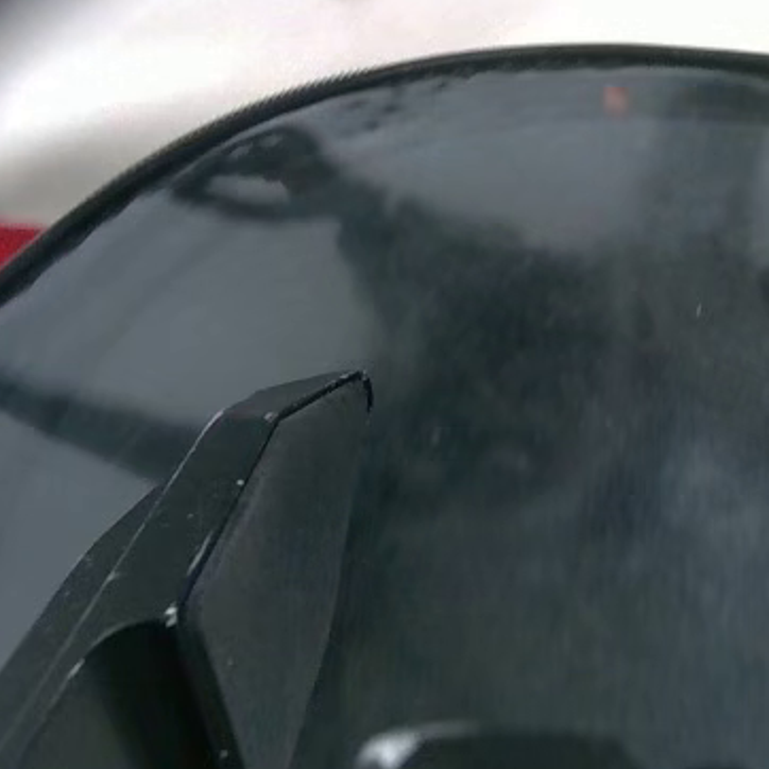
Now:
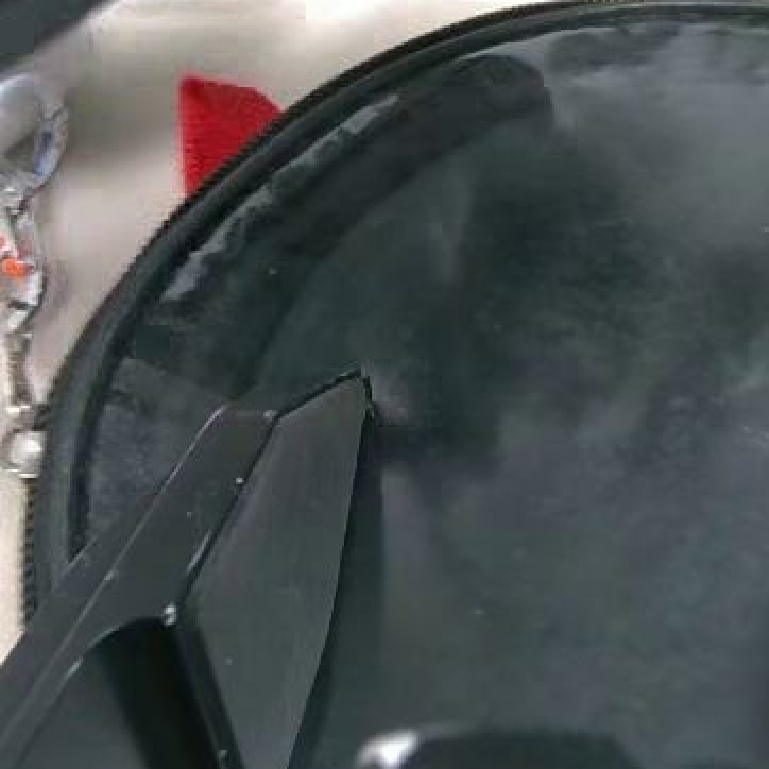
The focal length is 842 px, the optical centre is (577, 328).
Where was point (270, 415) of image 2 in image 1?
on the gripper
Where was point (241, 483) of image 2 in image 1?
on the gripper
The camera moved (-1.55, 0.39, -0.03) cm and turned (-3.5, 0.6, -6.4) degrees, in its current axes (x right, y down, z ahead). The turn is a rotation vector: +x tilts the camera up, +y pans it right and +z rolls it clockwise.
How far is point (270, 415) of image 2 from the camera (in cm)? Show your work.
Match in image 1: it moves with the camera, so can't triangulate
Estimated depth ≈ 7.7 cm
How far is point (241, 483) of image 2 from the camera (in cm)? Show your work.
Match in image 1: it moves with the camera, so can't triangulate
Estimated depth ≈ 6.8 cm
